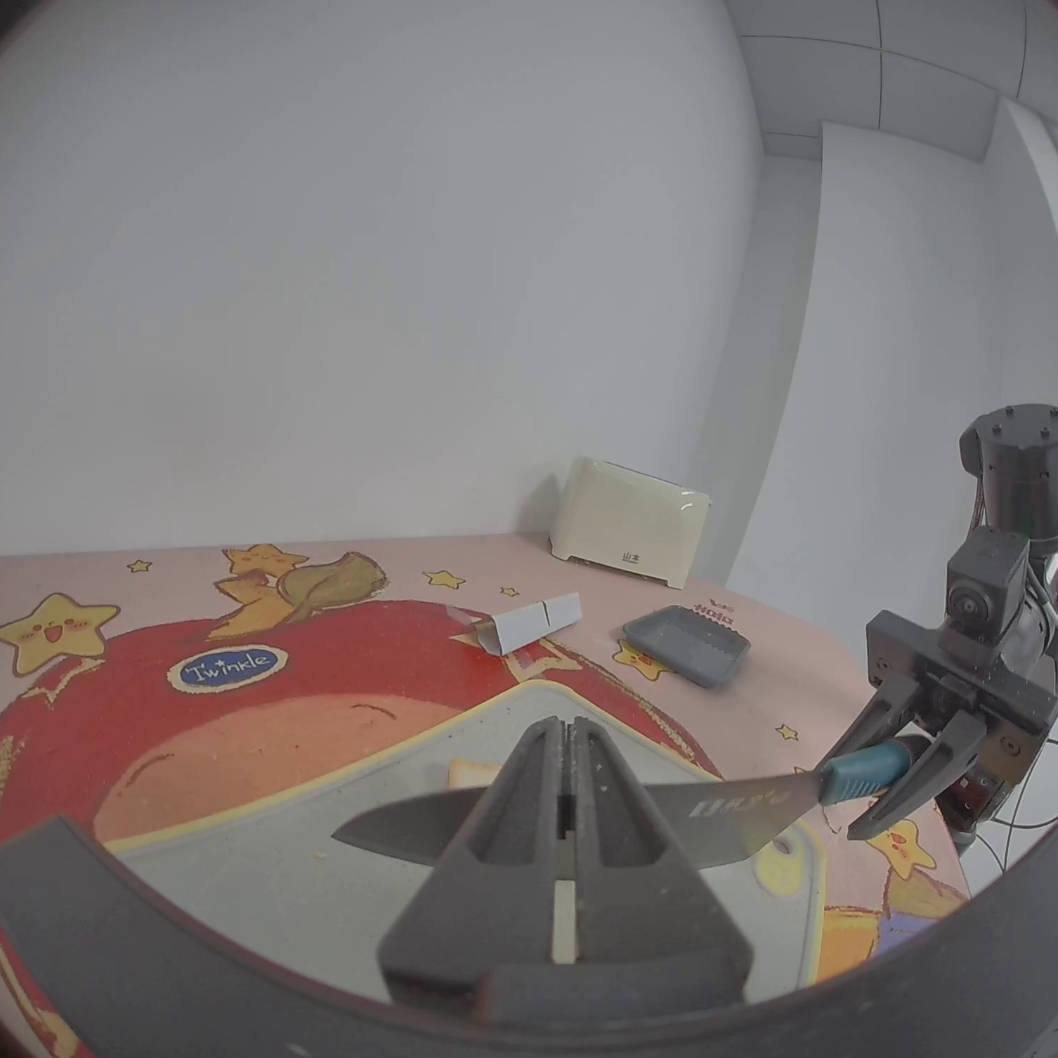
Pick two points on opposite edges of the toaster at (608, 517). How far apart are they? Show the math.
Actual size ≈ 23.5 cm
Opposite edges: (560, 503), (698, 544)
Apparent size = sqrt((698 - 560)^2 + (544 - 503)^2) = 144 px
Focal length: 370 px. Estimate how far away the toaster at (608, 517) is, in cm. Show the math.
Depth = focal length * actual size / apparent size = 370 * 23.5 / 144 = 60.4 cm
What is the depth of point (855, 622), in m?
1.118
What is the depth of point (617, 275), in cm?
61.5
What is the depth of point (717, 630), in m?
0.414
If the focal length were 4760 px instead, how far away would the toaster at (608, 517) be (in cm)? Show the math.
Depth = focal length * actual size / apparent size = 4760 * 23.5 / 144 = 776.8 cm
